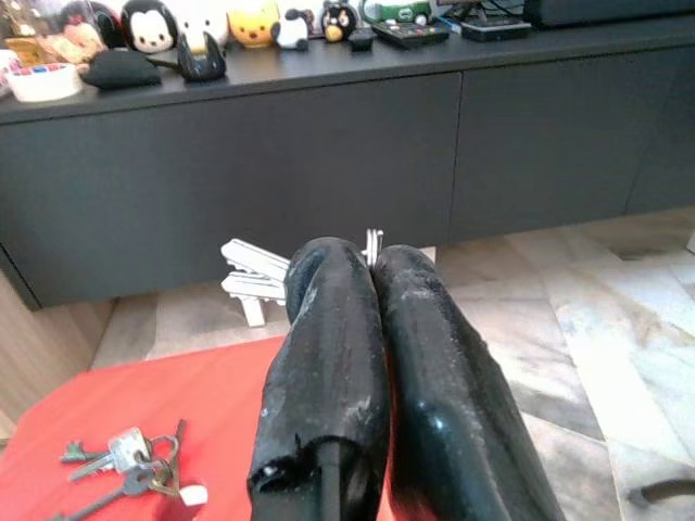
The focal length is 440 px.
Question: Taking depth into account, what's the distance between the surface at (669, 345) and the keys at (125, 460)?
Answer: 1.027 meters.

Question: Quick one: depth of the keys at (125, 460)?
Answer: 0.278 meters.

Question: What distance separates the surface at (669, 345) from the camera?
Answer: 0.896 meters.

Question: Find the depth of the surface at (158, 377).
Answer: 0.347 meters.

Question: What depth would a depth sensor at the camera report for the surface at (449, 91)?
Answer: 0.707 meters.

